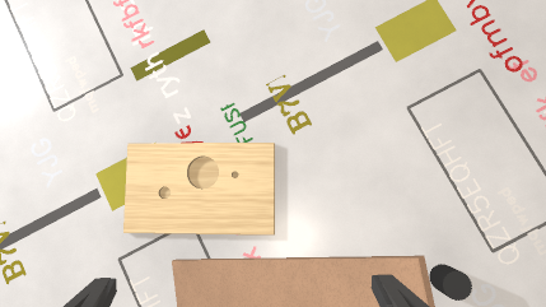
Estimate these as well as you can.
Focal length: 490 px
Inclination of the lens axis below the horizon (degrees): 85
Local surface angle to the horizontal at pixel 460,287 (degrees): 0
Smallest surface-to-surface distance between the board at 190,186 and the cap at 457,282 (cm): 11
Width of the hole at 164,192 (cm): 1
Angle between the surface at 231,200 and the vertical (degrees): 90
